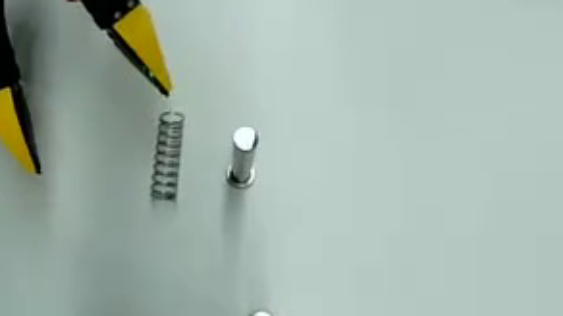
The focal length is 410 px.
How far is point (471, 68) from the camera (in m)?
0.293
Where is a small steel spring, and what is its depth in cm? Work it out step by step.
Position in the image: (168, 151)
Edge pixels: (163, 200), (171, 111)
Size in pixels = √((171 - 163)² + (200 - 111)²) = 89 px
Physical size ≈ 5.6 cm
Distance = focal length · physical size / size in pixels = 410 · 5.6 / 89 = 25.8 cm
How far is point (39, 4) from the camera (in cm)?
27.3
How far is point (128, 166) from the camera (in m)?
0.237
